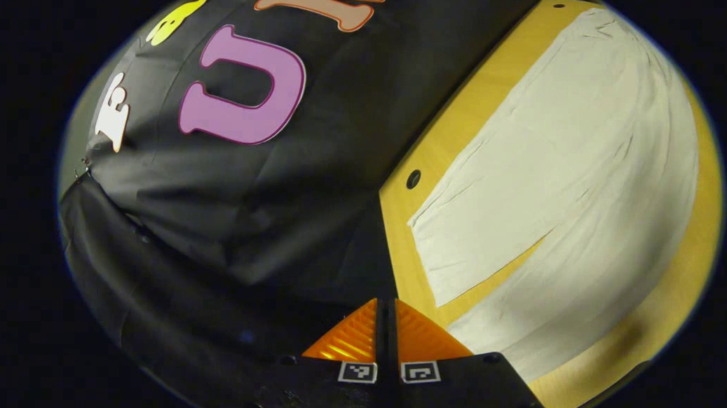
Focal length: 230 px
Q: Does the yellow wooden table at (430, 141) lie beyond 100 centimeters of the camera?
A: Nope
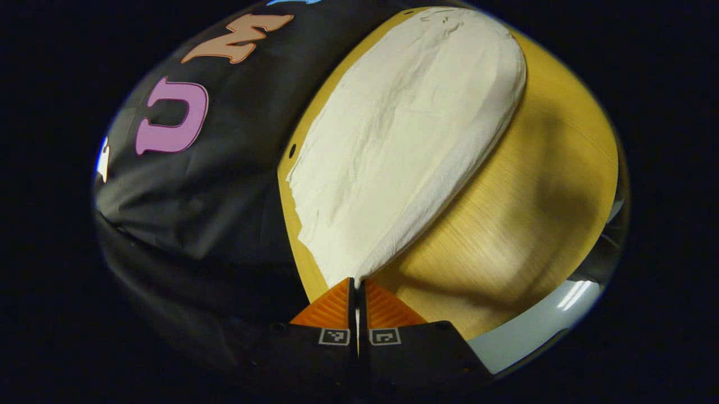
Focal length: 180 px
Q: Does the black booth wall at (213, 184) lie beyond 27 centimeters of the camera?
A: Yep
